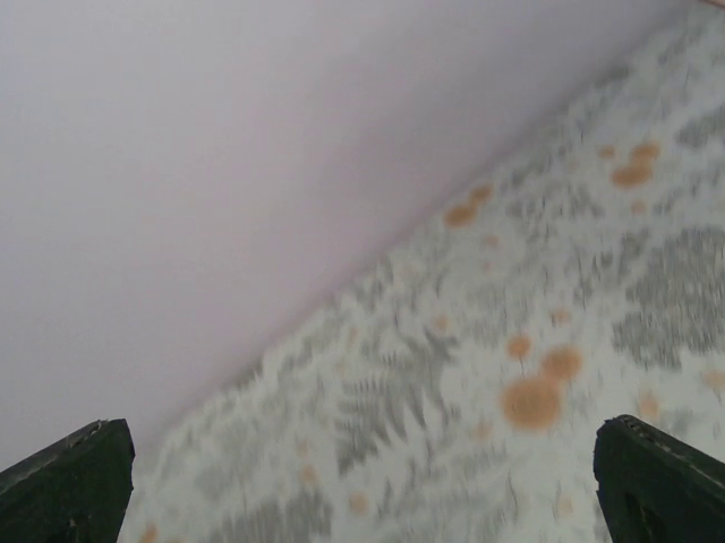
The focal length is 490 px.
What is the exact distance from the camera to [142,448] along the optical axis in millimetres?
528

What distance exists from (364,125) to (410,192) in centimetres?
10.6

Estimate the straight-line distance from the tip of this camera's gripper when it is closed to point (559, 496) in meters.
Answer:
0.282

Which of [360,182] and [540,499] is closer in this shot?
[540,499]

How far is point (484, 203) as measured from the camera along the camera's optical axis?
0.578m

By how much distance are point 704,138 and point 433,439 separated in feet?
1.343

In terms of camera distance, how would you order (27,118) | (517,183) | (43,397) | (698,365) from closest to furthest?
(698,365) → (27,118) → (43,397) → (517,183)

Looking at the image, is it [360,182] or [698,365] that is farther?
[360,182]

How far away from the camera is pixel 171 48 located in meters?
0.404

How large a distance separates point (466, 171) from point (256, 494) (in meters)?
0.437

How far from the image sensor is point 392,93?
52.7 centimetres

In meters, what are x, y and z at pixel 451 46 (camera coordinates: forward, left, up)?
(0.541, -0.098, 0.249)

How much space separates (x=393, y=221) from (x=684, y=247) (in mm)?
296

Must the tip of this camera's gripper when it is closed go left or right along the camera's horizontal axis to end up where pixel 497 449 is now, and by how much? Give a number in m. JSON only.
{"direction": "right", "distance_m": 0.099}

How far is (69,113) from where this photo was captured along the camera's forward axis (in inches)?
15.20

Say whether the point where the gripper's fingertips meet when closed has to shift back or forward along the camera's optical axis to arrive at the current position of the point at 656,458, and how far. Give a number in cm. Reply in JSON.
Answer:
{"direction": "back", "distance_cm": 1.9}

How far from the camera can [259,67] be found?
446 mm

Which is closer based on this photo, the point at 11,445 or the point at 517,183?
the point at 11,445

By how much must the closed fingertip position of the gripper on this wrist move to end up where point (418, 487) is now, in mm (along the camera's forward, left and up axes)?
(270, -42, -127)

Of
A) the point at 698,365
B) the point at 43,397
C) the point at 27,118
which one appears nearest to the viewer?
the point at 698,365

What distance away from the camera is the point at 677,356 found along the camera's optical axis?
0.353 metres

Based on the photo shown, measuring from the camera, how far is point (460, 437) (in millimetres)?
380

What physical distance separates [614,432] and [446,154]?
0.537 m

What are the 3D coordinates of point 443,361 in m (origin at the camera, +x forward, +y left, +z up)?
(0.440, -0.072, -0.080)

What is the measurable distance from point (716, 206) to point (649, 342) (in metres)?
0.159

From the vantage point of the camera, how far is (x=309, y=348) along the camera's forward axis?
0.527 meters

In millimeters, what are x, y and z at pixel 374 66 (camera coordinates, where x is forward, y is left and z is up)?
(504, -12, 212)
